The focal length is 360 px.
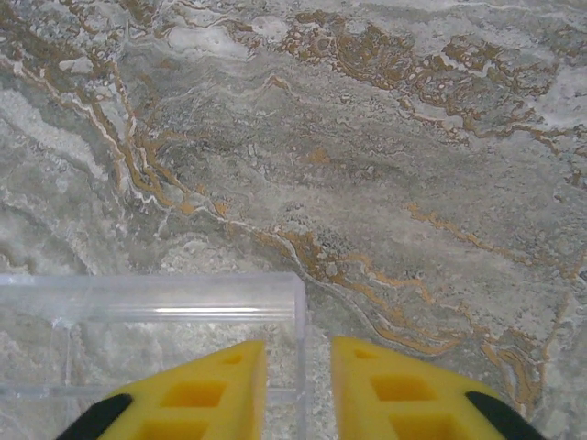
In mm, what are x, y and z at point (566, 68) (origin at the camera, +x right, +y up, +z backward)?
(120, 67, -156)

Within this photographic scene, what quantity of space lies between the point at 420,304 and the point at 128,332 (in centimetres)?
12.5

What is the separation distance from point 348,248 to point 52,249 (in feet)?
0.432

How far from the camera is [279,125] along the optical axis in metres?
0.160

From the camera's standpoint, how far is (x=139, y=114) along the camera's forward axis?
0.538ft

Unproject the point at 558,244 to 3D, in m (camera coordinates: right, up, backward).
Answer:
(0.111, -0.010, -0.149)

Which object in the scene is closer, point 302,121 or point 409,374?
point 409,374

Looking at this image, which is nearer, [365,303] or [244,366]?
[244,366]

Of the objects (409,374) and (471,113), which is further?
(471,113)

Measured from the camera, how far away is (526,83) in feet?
0.514

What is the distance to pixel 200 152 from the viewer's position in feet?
0.527

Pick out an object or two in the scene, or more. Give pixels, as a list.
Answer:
- clear plastic stand (157, 297)

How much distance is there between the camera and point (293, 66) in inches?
6.41

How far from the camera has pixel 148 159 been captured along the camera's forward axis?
6.36 inches

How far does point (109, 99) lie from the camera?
165mm

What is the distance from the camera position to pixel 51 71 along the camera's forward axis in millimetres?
168

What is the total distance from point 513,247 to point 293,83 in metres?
0.118

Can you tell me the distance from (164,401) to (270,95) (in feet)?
0.436
